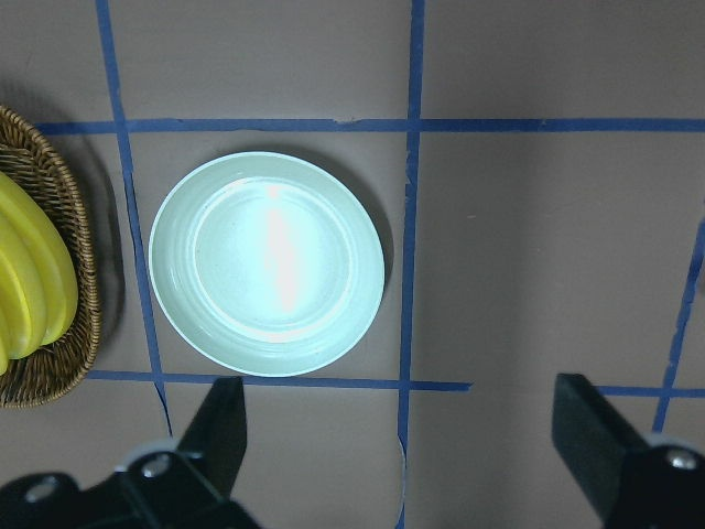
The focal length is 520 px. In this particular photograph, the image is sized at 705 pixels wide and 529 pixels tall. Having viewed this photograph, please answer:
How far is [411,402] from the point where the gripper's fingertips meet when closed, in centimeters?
34.3

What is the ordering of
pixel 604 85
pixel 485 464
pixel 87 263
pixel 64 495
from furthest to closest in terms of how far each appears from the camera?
pixel 485 464 > pixel 87 263 > pixel 604 85 > pixel 64 495

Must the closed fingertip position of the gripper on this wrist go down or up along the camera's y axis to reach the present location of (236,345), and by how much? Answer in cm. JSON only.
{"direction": "down", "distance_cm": 3.5}

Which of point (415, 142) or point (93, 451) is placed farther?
point (93, 451)

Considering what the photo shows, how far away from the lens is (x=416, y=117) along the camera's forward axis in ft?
1.319

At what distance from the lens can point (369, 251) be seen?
1.388 ft

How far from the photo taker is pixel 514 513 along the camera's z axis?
0.524 metres

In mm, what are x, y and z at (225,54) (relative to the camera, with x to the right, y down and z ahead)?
(-105, -161, 396)

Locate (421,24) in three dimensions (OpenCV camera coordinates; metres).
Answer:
(0.045, -0.176, 0.381)

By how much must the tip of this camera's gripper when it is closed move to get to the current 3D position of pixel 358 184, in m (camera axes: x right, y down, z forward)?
(-0.014, -0.103, 0.263)

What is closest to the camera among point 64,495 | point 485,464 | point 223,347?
point 64,495

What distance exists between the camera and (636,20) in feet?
1.217

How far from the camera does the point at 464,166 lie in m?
0.412

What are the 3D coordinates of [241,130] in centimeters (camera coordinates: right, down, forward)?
(-9.6, -10.7, 41.4)

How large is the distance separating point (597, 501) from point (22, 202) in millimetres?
451

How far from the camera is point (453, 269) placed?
1.446ft

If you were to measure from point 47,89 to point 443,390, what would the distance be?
42.4cm

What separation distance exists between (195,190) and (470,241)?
0.230 meters

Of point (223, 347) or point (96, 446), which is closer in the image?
point (223, 347)

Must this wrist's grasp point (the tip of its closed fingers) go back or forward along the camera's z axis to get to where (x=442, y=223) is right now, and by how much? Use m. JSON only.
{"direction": "forward", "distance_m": 0.269}

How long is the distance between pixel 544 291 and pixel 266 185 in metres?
0.252

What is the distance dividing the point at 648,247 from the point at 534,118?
145mm

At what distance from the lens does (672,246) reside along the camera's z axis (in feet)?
1.387

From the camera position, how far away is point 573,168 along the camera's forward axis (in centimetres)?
40.7

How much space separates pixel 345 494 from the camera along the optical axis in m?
0.529

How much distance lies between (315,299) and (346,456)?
0.175 metres
